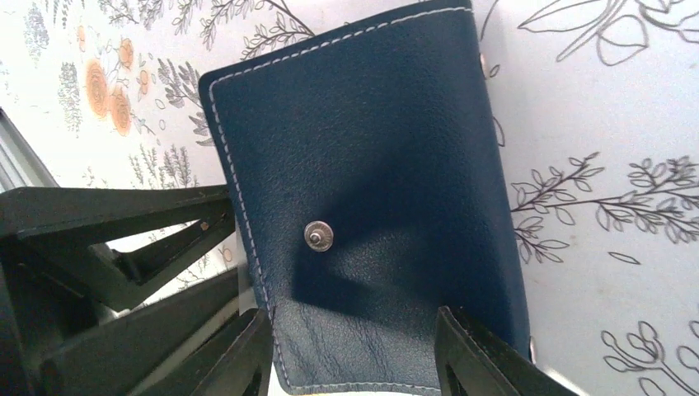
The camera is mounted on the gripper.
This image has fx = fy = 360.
Direction check: does moving the wallet to the orange rose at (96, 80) mean going left or right in the image?
left
Using the round metal stud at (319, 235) as the origin, is the wallet up or down along the image's vertical axis?
up
with the round metal stud as reference, is the orange rose up or down in the image
up
